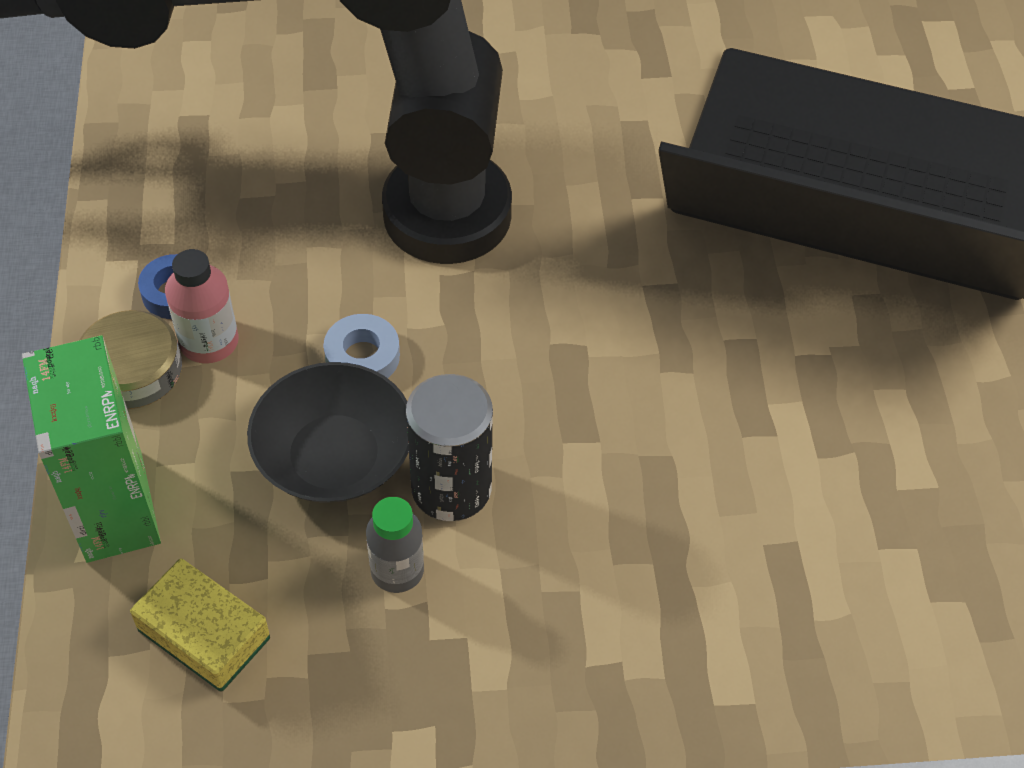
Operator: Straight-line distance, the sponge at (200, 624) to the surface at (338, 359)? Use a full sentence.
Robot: The 3D distance between the sponge at (200, 624) and the surface at (338, 359) comes to 0.9 ft.
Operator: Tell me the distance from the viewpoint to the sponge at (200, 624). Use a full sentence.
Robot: Looking through the camera, the sponge at (200, 624) is about 3.8 ft away.
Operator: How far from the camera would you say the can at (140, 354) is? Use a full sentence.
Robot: The can at (140, 354) lies at roughly 4.3 ft from the camera.
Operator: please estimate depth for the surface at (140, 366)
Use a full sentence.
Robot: The range from the camera to the surface at (140, 366) is 4.2 ft.
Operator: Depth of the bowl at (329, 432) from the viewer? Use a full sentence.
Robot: From the lens, the bowl at (329, 432) is about 4.2 ft away.
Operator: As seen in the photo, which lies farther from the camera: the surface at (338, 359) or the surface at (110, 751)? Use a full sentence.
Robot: Between the surface at (338, 359) and the surface at (110, 751), the object deeper in the scene is the surface at (338, 359).
